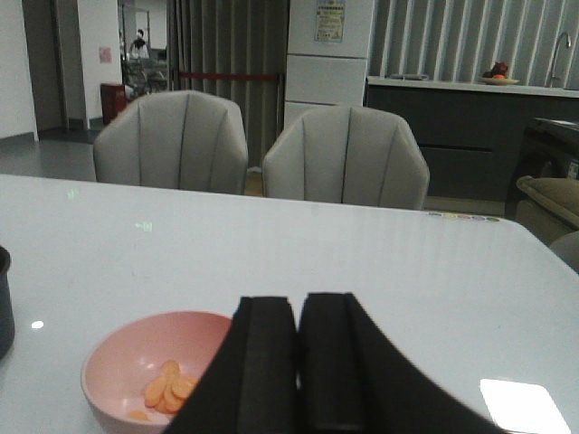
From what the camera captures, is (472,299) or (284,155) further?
(284,155)

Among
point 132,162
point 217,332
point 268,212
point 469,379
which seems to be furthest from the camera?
point 132,162

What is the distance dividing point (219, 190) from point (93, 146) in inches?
15.79

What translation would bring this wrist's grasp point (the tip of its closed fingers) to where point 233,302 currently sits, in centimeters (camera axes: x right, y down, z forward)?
(-6.7, 8.4, 42.0)

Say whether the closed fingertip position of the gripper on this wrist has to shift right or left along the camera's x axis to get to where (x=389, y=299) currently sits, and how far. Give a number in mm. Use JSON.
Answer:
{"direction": "right", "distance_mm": 127}

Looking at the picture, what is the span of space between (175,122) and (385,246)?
944 mm

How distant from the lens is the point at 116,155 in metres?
1.375

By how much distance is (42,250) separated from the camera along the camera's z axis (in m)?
0.648

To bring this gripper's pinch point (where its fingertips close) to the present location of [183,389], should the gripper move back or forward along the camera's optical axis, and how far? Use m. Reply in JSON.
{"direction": "forward", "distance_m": 0.247}

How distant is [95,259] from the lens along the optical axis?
0.631 metres

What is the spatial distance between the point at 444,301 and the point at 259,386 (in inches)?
21.33

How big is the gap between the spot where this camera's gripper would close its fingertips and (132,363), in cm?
30.4

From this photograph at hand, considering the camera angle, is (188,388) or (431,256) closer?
(188,388)

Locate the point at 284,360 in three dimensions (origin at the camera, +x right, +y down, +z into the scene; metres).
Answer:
(0.000, 0.029, 0.084)

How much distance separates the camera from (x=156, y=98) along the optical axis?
145.4 centimetres

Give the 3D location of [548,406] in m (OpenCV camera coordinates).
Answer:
(0.233, 0.178, 0.399)

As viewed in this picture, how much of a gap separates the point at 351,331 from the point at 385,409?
0.024 metres

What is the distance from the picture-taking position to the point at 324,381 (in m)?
0.078

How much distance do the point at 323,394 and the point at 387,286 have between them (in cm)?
54.5

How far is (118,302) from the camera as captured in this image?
52.4cm

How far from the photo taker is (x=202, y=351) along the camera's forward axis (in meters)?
0.401

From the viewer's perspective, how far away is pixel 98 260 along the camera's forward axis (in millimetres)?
625

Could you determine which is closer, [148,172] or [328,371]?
[328,371]

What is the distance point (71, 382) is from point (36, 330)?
0.328 ft

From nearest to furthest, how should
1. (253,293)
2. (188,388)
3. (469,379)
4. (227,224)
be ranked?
(188,388) < (469,379) < (253,293) < (227,224)

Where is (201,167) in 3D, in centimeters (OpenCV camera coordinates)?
(-27.3, -12.3, 141.6)

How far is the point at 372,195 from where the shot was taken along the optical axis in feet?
4.331
